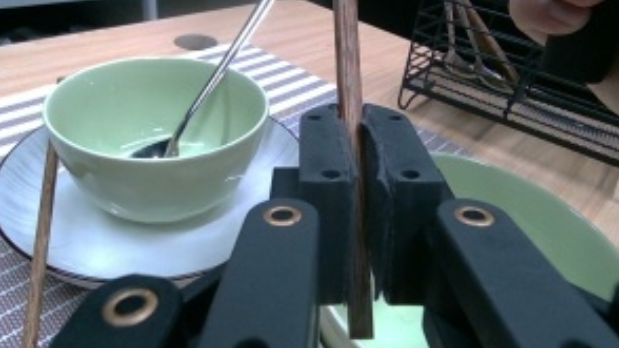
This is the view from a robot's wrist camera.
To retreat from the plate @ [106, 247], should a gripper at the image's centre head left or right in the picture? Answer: Right
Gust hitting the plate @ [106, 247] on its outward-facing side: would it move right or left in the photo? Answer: Right
